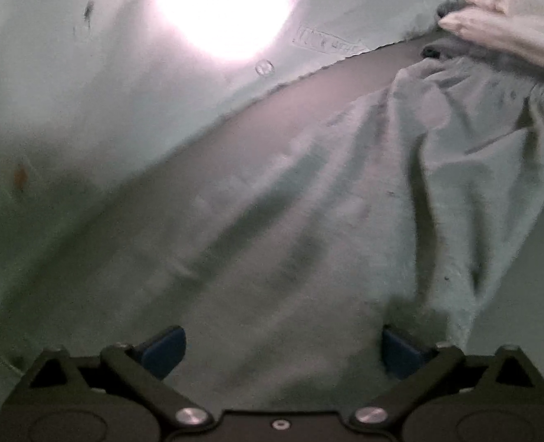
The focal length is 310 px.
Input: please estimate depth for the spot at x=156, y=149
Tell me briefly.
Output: 49.7 cm from the camera.
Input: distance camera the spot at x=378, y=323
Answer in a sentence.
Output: That's 15.9 cm.
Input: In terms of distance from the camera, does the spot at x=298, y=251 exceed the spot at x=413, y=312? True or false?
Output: True
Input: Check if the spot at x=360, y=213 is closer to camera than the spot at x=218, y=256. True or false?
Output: True
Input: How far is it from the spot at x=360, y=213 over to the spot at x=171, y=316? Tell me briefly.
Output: Just about 17.4 cm.
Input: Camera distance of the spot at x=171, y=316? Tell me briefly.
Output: Estimated at 24.0 cm.
